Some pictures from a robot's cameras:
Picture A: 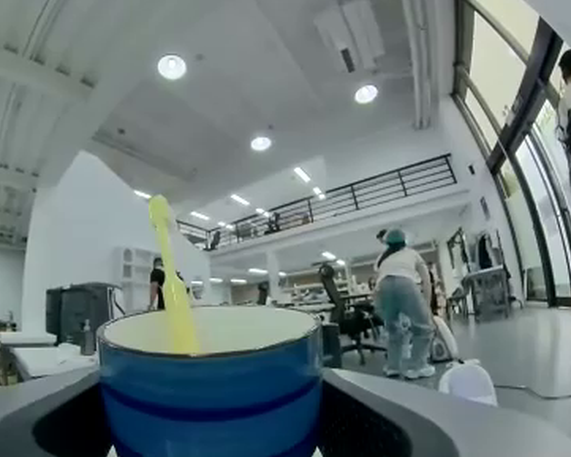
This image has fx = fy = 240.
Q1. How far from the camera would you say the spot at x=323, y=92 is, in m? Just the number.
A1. 5.62

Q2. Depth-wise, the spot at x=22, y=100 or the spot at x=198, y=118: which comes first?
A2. spot at x=22, y=100

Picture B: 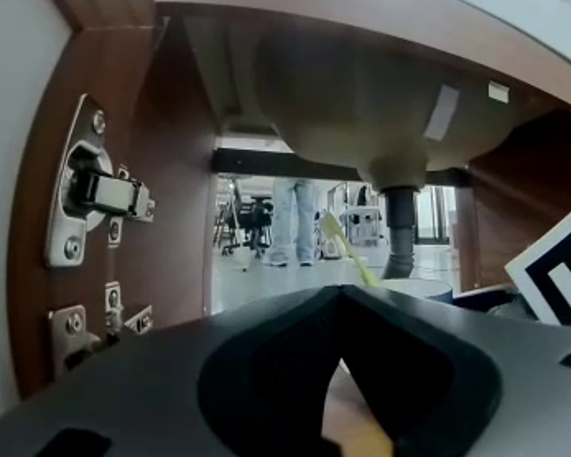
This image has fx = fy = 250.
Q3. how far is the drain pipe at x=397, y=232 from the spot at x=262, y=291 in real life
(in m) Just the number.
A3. 0.95

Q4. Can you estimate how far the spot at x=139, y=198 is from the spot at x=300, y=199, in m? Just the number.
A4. 1.96

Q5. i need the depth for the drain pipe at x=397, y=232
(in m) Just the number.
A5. 0.29

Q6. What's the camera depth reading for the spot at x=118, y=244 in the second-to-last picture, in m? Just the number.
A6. 3.39

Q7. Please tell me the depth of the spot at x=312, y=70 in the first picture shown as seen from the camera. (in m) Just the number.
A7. 4.99

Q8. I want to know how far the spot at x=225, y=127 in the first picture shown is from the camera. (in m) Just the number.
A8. 6.21

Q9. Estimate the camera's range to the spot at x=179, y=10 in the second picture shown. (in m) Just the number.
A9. 0.10

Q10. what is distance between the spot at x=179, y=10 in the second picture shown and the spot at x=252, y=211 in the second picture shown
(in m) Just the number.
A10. 2.57

